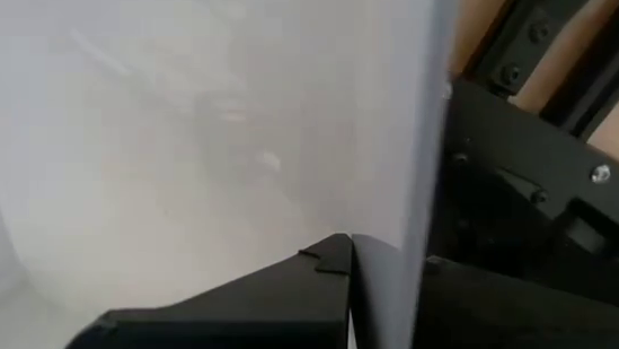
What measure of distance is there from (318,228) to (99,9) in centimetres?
14.8

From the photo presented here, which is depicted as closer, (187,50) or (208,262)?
(187,50)

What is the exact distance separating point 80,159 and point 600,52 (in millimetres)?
255

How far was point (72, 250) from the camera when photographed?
0.214 metres

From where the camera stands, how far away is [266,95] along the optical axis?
180mm

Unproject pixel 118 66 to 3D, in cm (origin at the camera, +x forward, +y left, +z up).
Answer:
(18.0, 9.2, 5.2)

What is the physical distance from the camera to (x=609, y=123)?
0.559 ft

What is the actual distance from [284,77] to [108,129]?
95 mm

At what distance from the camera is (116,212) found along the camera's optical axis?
204 mm

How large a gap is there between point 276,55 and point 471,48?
0.092 m

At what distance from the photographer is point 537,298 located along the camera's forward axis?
0.051 meters

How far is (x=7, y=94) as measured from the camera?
18.8 centimetres

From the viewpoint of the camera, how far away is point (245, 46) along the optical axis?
0.569ft

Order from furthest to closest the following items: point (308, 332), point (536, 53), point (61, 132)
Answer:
1. point (61, 132)
2. point (536, 53)
3. point (308, 332)

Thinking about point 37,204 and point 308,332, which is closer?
point 308,332

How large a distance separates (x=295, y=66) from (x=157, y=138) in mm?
80

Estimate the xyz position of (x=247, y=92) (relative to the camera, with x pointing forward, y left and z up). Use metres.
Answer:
(0.180, 0.030, 0.040)

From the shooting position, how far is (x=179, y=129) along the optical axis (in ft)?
0.615

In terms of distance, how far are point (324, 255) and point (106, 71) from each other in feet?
0.524

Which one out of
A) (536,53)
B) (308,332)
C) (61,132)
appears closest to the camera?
(308,332)

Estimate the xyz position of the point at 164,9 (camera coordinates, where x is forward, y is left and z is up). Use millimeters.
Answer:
(171, 66, 75)

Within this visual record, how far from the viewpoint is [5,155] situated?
19.8 centimetres

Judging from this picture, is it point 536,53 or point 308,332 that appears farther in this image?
point 536,53
